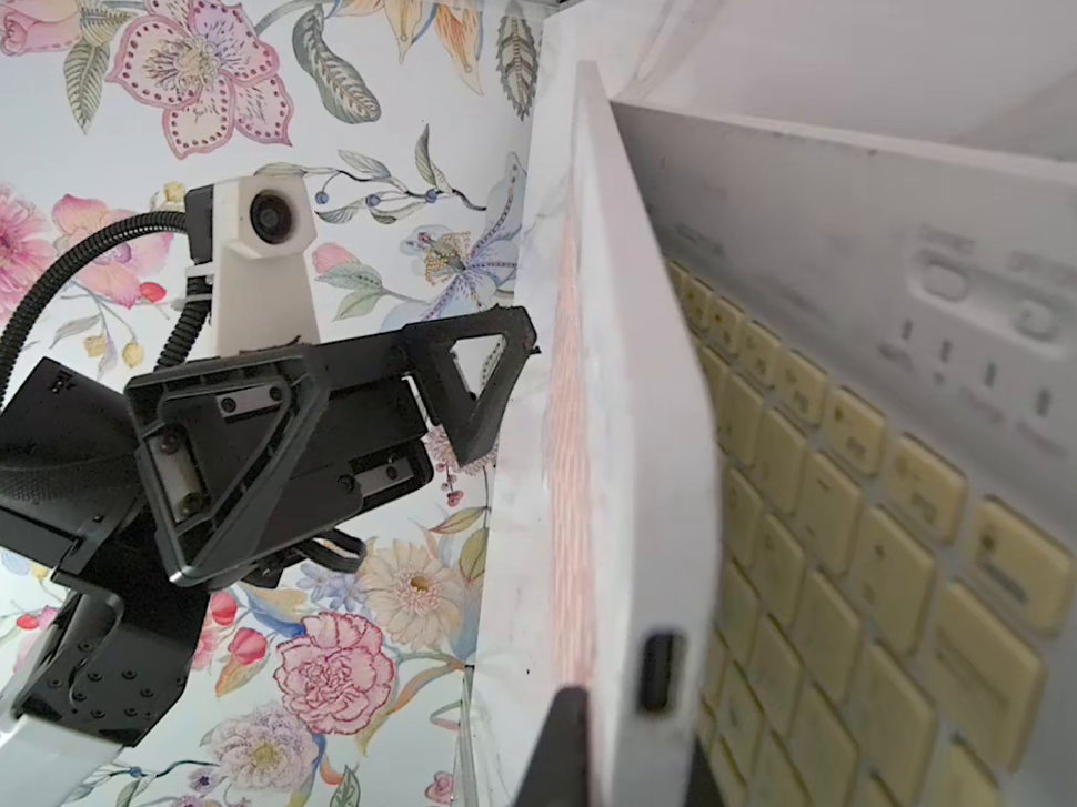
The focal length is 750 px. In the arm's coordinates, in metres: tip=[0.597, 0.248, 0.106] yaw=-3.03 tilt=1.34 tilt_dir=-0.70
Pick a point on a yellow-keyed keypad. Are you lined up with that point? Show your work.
Yellow-keyed keypad: pixel (875, 583)
Spot straight below the gripper: (879, 721)
Error right in the image ≈ 0.003 m
Error up in the image ≈ 0.018 m
Image right, in the arm's axes = (cos(yaw), sin(yaw)) = (cos(-3.03), sin(-3.03)) = (-0.994, -0.111)
Image up, in the arm's axes = (-sin(yaw), cos(yaw)) = (0.111, -0.994)
Move = error right * image right + error up * image up = 0.003 * (-0.994, -0.111) + 0.018 * (0.111, -0.994) = (-0.001, -0.018) m
Target = tip + move = (0.597, 0.248) + (-0.001, -0.018) = (0.596, 0.230) m
Length of the move = sqrt((-0.001)^2 + (-0.018)^2) = 0.018 m
Lined up (within 0.02 m)? 0.018 < 0.02, so yes
